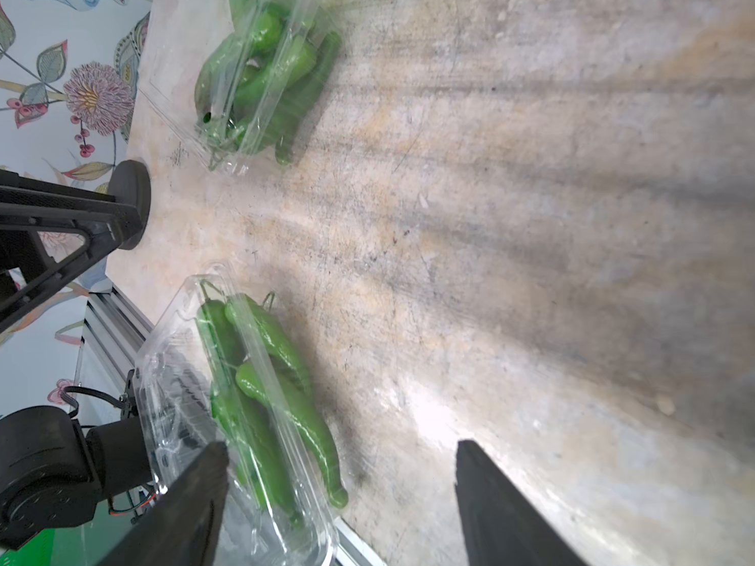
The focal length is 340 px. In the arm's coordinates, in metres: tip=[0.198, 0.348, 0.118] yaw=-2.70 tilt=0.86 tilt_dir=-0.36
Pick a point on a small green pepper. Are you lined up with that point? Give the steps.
Small green pepper: pixel (302, 414)
Going straight down, the gripper lands at: (470, 397)
Gap right in the image: about -0.086 m
Gap up in the image: about -0.016 m
Image right, in the arm's axes = (cos(yaw), sin(yaw)) = (cos(-2.70), sin(-2.70)) = (-0.904, -0.427)
Image up, in the arm's axes = (-sin(yaw), cos(yaw)) = (0.427, -0.904)
Move = gap right * image right + gap up * image up = -0.086 * (-0.904, -0.427) + (-0.016) * (0.427, -0.904) = (0.071, 0.051) m
New position = tip + move = (0.198, 0.348) + (0.071, 0.051) = (0.269, 0.399) m
Length of the move = sqrt(0.071^2 + 0.051^2) = 0.087 m
Lined up (within 0.02 m)? 0.087 >= 0.02, so no
